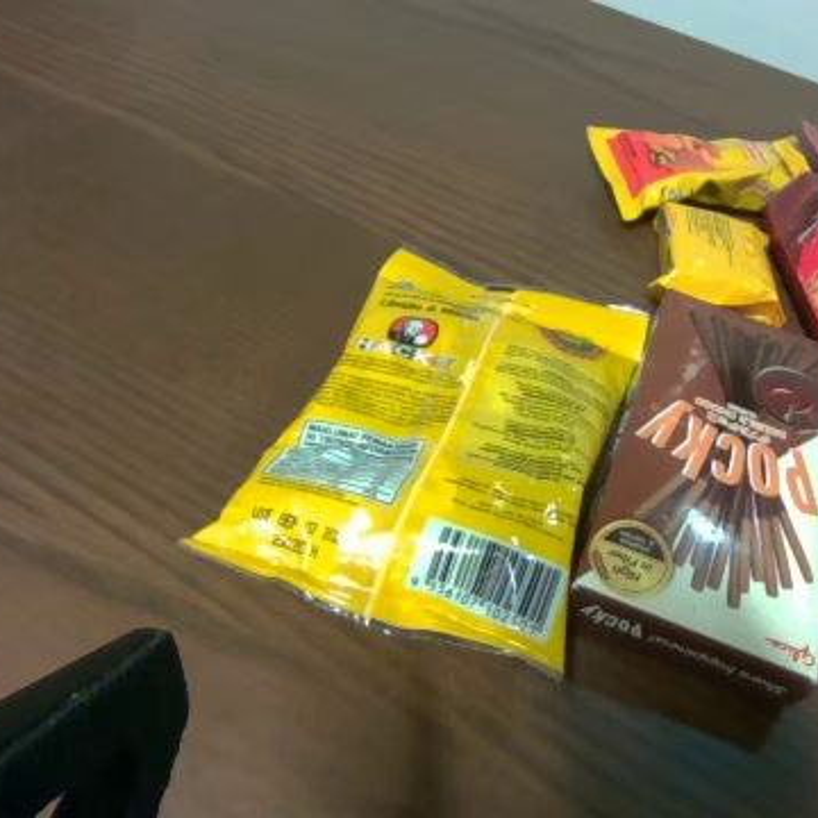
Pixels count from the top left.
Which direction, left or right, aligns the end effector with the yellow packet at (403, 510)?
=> left
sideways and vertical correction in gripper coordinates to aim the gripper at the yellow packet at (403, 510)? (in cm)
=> 3.2 left, 4.8 down
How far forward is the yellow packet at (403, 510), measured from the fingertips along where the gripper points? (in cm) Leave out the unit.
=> 10.9
